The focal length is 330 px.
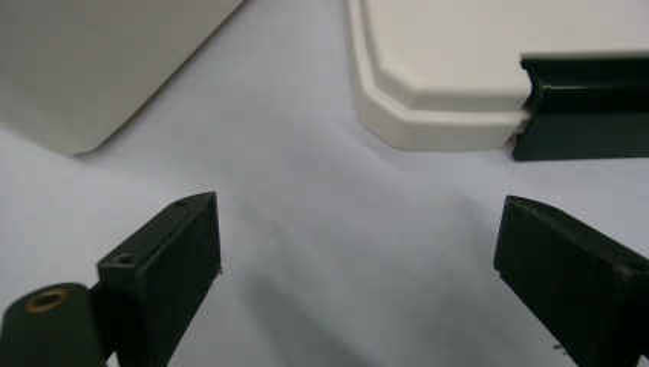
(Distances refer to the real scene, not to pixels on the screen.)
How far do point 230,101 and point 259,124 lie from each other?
0.060ft

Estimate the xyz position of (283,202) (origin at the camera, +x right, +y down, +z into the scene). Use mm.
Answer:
(-15, 7, 125)

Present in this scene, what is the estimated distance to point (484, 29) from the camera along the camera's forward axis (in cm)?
12.3

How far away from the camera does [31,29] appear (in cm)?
9.0

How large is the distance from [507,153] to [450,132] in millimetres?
28

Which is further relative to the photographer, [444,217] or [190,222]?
[444,217]

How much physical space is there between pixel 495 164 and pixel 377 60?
0.201 feet

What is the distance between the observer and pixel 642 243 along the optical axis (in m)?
0.115

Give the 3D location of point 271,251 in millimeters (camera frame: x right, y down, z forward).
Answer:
(-18, 24, 118)

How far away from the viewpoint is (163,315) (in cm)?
6.1

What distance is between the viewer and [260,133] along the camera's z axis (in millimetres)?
138

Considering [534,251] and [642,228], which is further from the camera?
[642,228]

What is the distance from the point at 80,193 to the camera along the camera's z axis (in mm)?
129

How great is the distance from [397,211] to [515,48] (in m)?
0.072

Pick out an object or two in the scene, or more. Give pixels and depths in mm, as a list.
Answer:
- black latch (582, 107): 114 mm
- box wall (98, 63): 112 mm

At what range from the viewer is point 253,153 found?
0.440 ft

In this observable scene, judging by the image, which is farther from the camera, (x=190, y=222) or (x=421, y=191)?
(x=421, y=191)

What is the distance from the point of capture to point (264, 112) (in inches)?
5.60
